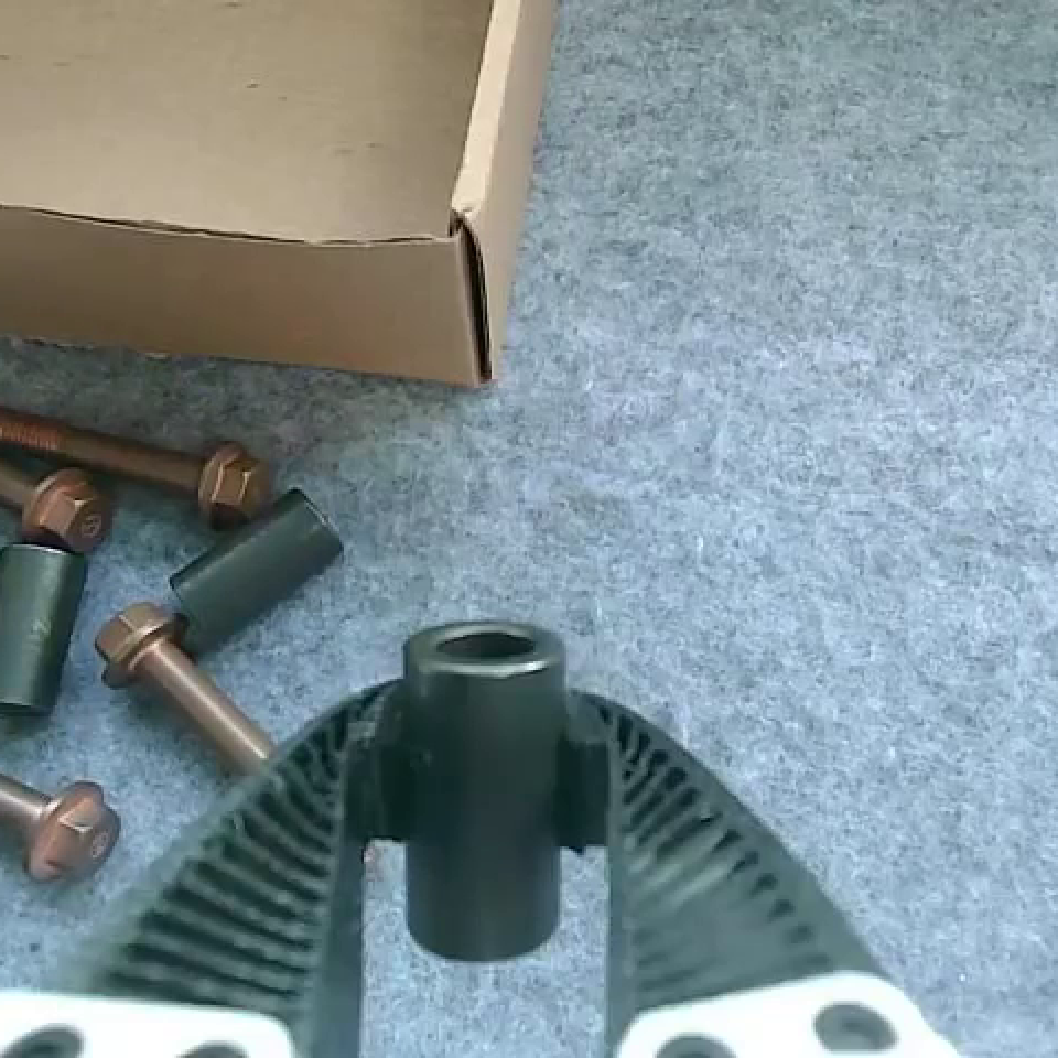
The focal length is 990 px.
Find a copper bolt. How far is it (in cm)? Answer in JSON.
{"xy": [137, 644], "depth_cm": 21.1}
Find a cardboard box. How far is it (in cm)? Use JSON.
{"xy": [285, 181], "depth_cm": 26.8}
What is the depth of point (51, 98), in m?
0.276
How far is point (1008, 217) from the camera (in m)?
0.266
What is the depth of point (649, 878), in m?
0.091
